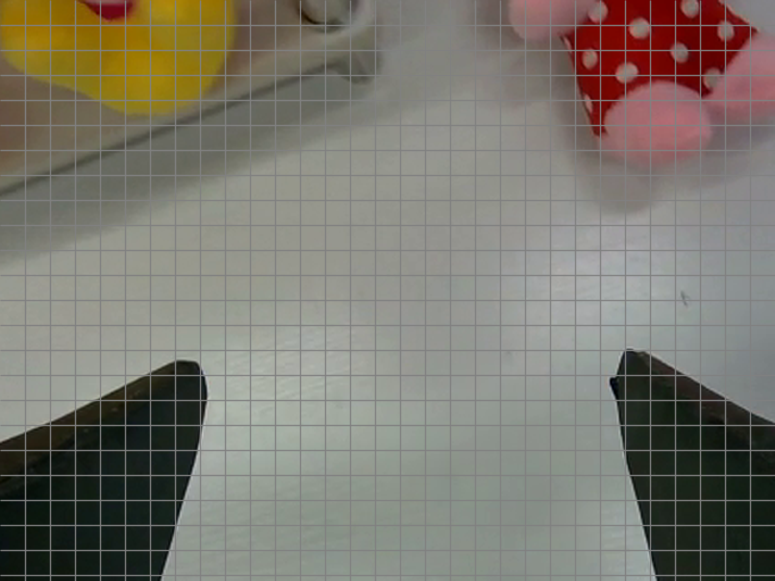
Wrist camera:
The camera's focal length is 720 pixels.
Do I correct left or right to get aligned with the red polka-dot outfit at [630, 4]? right
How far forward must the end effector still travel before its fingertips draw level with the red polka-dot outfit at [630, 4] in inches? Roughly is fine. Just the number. 8
